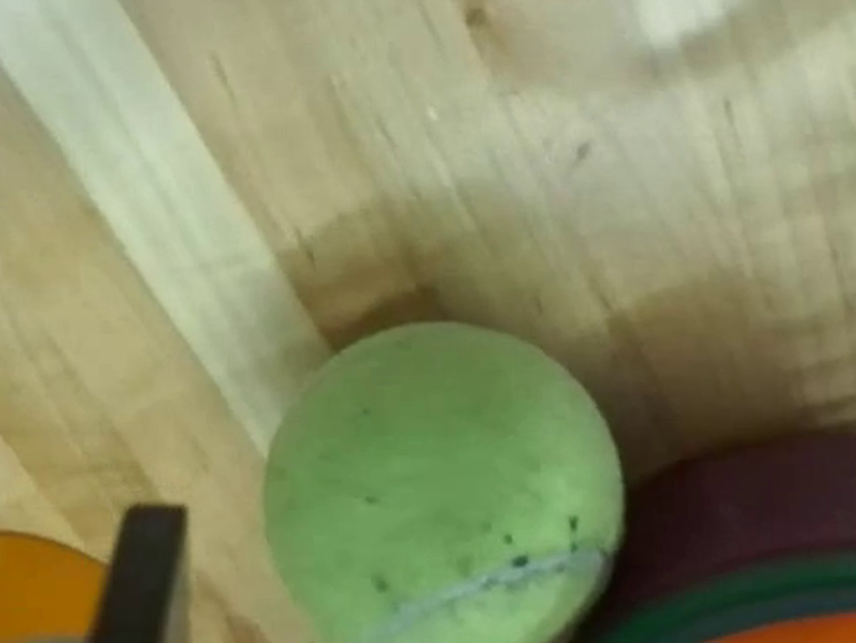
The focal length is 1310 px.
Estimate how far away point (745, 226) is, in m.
0.232
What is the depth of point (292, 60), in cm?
22.7
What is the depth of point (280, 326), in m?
0.261
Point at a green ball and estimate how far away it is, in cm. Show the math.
Pixel: (445, 471)
Endpoints: (295, 601), (588, 398)
Apparent span = sqrt((588 - 295)^2 + (601 - 398)^2) = 356 px
True span: about 6.2 cm
Distance = focal length * true span / apparent span = 1310 * 6.2 / 356 = 22.8 cm
